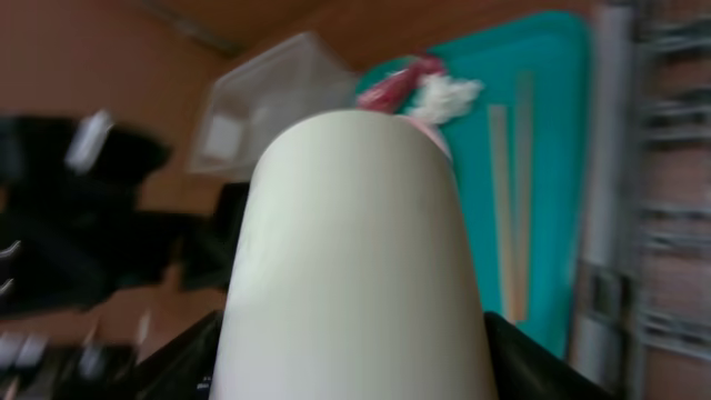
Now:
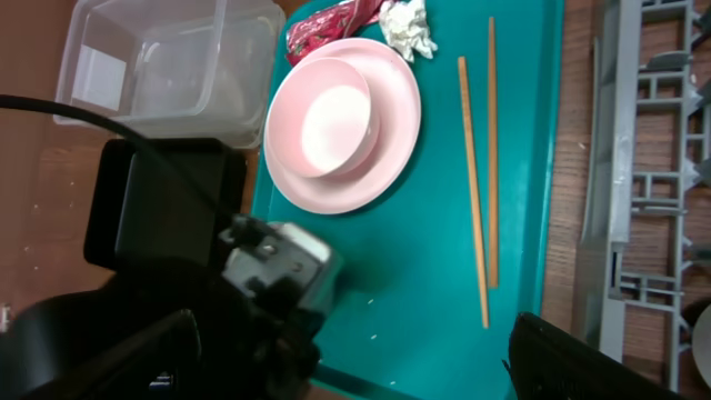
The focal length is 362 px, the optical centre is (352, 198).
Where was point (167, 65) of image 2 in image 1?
[270, 125]
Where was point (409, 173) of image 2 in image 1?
hidden
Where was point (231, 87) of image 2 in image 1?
hidden
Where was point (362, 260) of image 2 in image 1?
hidden
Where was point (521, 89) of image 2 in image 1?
[555, 137]
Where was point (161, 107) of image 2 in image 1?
hidden
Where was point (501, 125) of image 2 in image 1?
[534, 170]
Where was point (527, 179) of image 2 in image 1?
[558, 222]
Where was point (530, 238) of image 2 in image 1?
[559, 281]
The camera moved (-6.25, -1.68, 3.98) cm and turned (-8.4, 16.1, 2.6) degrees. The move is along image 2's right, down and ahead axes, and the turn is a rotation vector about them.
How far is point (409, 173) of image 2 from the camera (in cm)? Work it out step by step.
Same point in image 1: hidden, so can't triangulate
Depth ≈ 34.7 cm
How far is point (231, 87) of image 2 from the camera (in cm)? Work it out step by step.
Same point in image 1: hidden, so can't triangulate
Depth ≈ 38.9 cm
